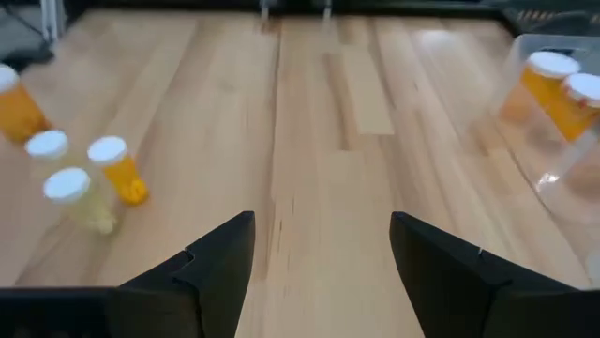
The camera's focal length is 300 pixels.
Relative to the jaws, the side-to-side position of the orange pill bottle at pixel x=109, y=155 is one hundred fifty-four millimetres to the left.
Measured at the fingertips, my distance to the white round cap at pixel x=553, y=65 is three hundred fifty-six millimetres.
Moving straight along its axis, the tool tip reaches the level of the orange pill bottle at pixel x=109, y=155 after one hundred twenty millimetres.
